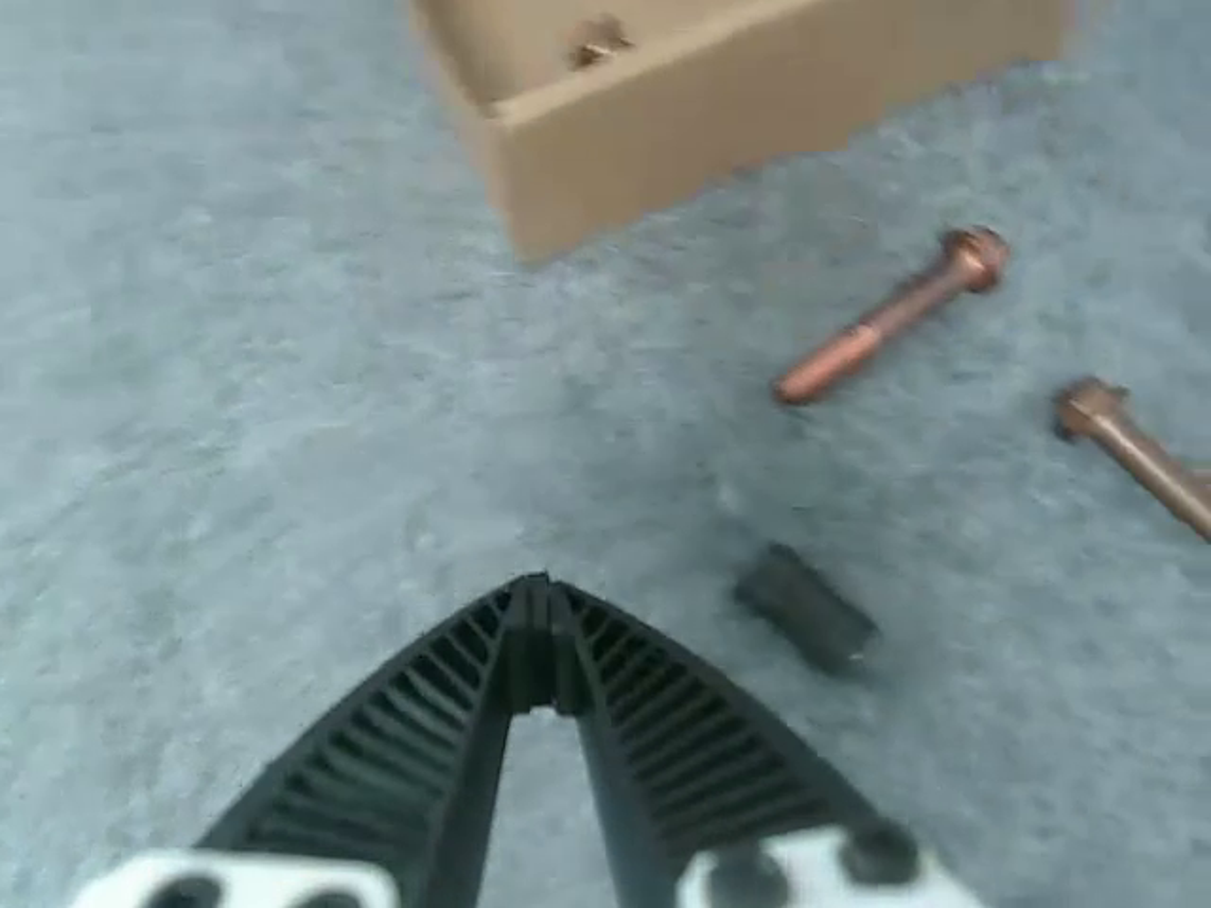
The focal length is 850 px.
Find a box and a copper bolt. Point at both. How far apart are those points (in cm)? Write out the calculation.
Box: at (725, 86), depth ≈ 22.3 cm
Copper bolt: at (973, 260), depth ≈ 24.2 cm
Gap in the image plane ≈ 8.4 cm
Depth gap = 24.2 − 22.3 = 1.9 cm
Straight-line distance = √(gap in the image plane² + depth gap²) = √(8.4² + 1.9²) = 8.6 cm
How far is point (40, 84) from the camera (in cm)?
29.8
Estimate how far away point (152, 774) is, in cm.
22.9
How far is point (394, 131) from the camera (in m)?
0.283
